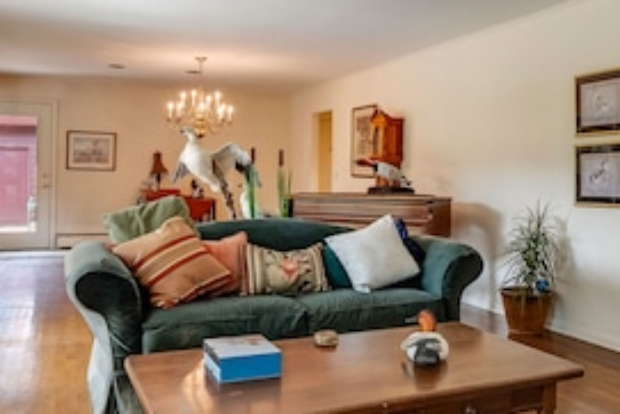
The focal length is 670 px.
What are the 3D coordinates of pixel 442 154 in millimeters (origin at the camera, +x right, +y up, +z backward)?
(1235, 490, -6006)

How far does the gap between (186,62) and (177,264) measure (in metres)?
4.57

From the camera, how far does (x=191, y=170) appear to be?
529cm

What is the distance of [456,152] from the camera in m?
5.79

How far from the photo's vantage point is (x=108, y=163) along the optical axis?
31.0ft

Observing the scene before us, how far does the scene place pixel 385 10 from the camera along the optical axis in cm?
477

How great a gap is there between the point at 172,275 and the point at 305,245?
92 cm

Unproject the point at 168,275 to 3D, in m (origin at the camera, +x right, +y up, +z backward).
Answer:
(-0.63, -0.31, -3.20)

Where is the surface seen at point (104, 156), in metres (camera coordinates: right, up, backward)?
(-2.72, 0.71, -9.44)

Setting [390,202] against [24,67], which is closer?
[390,202]

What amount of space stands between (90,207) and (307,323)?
6.91 metres

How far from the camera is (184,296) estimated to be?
3.17 m

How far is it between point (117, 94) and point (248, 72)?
239cm

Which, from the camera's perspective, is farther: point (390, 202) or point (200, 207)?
point (200, 207)

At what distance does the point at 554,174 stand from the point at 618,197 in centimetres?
63

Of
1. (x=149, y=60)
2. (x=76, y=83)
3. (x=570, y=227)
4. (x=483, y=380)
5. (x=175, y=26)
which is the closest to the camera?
(x=483, y=380)

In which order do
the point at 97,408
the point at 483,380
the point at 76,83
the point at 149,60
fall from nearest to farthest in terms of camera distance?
the point at 483,380 → the point at 97,408 → the point at 149,60 → the point at 76,83

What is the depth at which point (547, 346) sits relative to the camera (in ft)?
14.0

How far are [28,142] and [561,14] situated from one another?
7283 mm

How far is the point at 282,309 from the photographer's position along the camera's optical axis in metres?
3.19

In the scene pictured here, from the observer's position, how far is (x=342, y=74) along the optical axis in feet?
25.9

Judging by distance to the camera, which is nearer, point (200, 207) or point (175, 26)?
point (175, 26)

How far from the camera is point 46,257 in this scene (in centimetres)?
870
